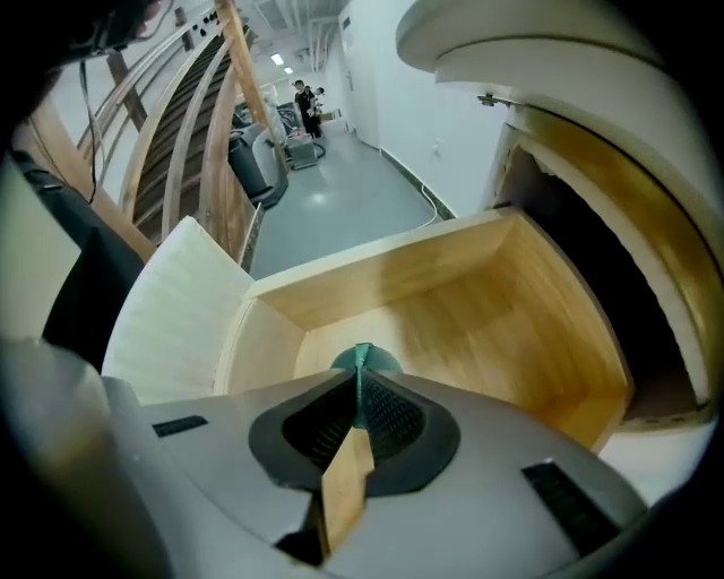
Estimate the camera's range to the open wooden drawer seen at [485, 321]. roughly 18.8 centimetres
distance from camera to pixel [214, 320]? roughly 10.4 centimetres
Quick sanity check: pixel [465, 236] more than 25 centimetres out from the camera? no
